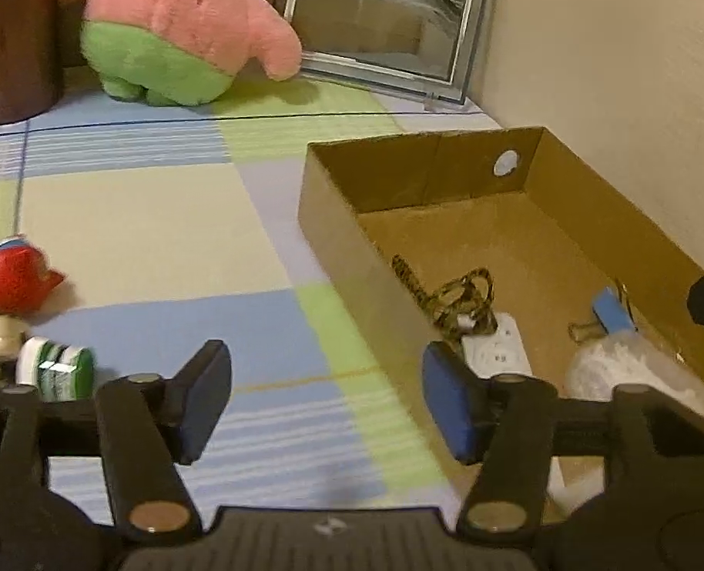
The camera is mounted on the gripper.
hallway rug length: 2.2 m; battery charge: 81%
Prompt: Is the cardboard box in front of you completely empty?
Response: No, it holds several items.

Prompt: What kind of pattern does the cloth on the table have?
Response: Coloured blocks with stripes

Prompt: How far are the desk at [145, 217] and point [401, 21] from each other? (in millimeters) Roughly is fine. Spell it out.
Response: Three hundred thirty-eight millimetres.

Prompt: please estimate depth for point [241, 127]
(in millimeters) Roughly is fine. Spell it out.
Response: Four hundred eighty-seven millimetres.

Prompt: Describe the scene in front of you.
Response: My dark gripper fingers are at the bottom of the view, above a surface covered with a colourful cloth. On the right is an open cardboard container with a few items inside, including a patterned cord and something blue. A pink and green plush toy sits at the back, and small red and green objects are on the left.

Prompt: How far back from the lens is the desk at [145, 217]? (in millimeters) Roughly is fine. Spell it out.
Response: Three hundred seventy-nine millimetres.

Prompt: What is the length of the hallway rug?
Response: The hallway rug is 2.2 m long.

